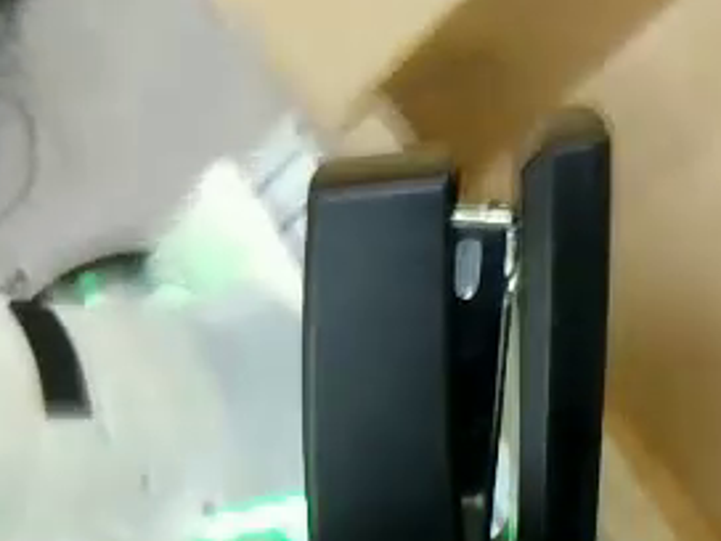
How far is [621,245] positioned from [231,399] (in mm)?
224

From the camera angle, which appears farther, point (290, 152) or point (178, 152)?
point (178, 152)

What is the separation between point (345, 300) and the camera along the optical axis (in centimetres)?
11.1

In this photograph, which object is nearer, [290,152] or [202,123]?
[290,152]

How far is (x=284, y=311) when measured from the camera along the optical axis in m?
0.513

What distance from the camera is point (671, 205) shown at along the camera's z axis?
0.300 m

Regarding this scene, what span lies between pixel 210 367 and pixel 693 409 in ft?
0.797

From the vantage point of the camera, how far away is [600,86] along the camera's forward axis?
0.316 metres

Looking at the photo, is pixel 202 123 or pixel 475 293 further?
pixel 202 123

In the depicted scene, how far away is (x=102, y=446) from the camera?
383 millimetres

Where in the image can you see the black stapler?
(398,396)

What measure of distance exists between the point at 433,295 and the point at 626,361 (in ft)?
0.691

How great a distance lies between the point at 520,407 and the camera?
109 mm

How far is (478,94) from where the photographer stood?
29.0 cm

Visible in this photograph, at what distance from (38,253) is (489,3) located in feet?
5.506

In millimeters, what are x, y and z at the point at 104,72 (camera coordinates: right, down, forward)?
(-485, -383, 1788)

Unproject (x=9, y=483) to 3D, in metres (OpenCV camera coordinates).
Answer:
(-0.133, 0.077, 0.342)

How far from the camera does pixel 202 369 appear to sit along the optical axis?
0.453 m
